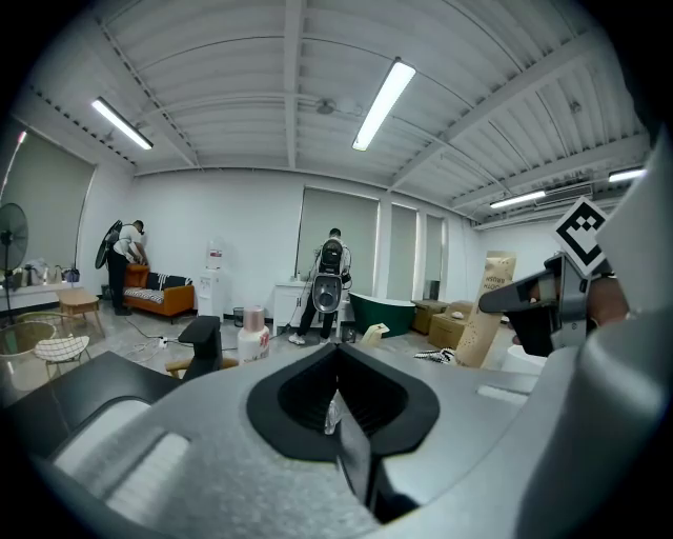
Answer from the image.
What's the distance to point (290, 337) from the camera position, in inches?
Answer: 80.8 inches
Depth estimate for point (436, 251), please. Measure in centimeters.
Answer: 358.6 centimeters
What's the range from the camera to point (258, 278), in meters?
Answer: 2.626 meters
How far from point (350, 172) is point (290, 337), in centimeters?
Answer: 301.7 centimeters
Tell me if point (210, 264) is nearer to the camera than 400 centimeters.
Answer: Yes
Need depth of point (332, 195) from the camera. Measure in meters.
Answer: 3.062 meters
